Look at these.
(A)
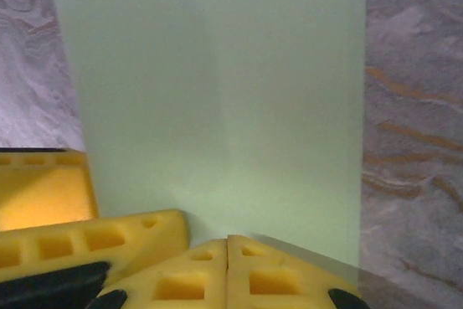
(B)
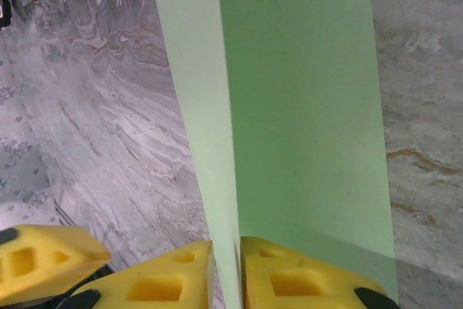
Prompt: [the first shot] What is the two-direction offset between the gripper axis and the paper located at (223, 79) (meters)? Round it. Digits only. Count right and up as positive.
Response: (+0.00, +0.05)

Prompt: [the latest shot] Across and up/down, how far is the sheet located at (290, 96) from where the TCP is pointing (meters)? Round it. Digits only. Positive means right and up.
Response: (+0.02, +0.04)

